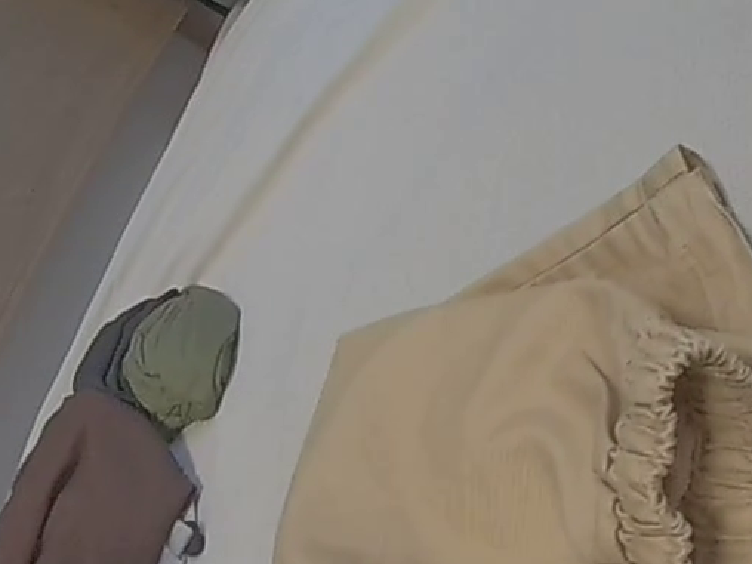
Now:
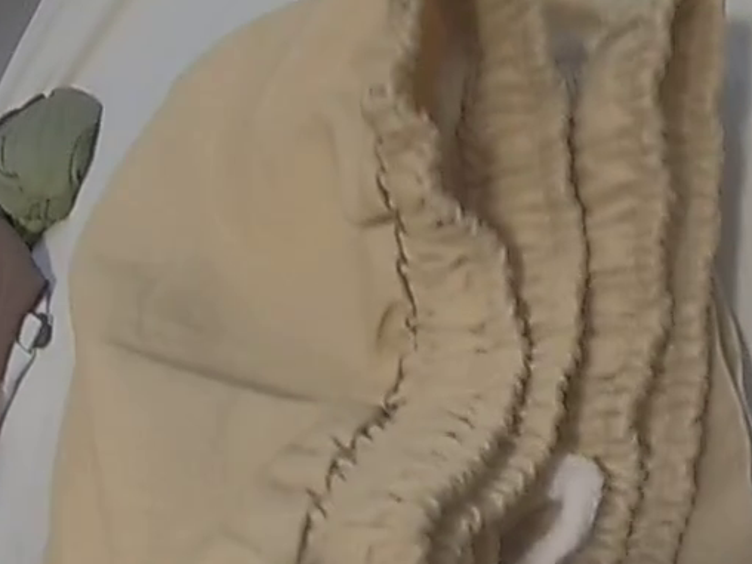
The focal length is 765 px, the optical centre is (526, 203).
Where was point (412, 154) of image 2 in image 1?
[664, 541]
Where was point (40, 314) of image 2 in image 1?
[190, 521]
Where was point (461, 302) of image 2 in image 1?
out of view
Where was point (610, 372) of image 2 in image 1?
out of view
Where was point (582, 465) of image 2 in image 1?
out of view
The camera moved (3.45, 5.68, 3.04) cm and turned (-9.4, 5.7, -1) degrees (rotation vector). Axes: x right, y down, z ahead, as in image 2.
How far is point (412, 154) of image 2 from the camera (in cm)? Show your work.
In image 1: (664, 541)
Lens distortion: too large to triangulate
Depth ≈ 14.5 cm
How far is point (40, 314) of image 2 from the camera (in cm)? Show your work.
In image 1: (190, 521)
Lens distortion: too large to triangulate
Depth ≈ 40.5 cm
